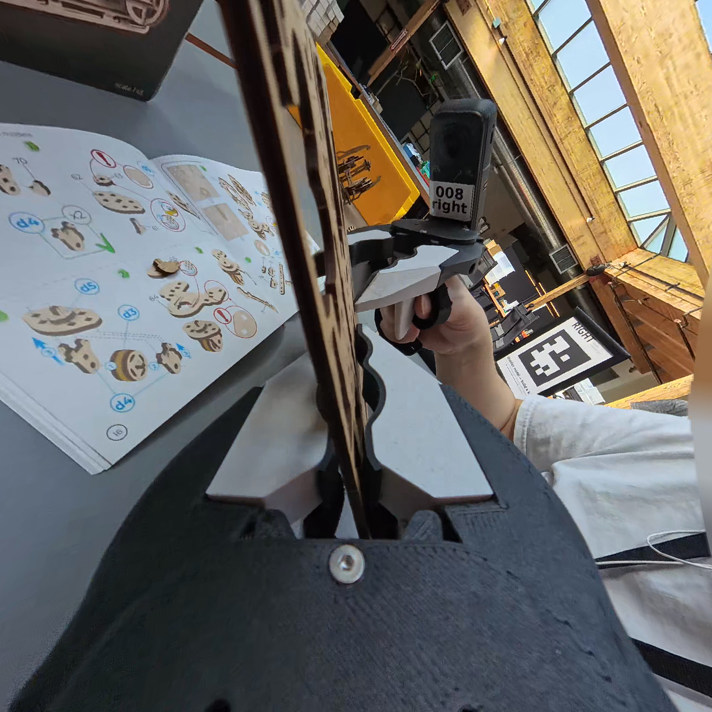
Where along the depth axis is the grey table located at x=46, y=520, counting from the camera? Reply in plain English.
=> It's 9.4 cm away.
Find the distance between the spot at x=696, y=647 and the camera. Reply in plain English.
=> 20.5 cm from the camera.
Looking at this photo, would you say the spot at x=386, y=256 is nearer to the camera than the spot at x=153, y=409?
=> No
So how far away from us is the spot at x=16, y=52 in this picture? Reply in plain English.
=> 15.7 cm.
Need depth of the spot at x=7, y=509 from the camera. Reply in plain English.
=> Somewhere near 8.9 cm.
Camera-to-spot at x=24, y=501 range? Reply in plain English.
=> Depth: 9.2 cm.
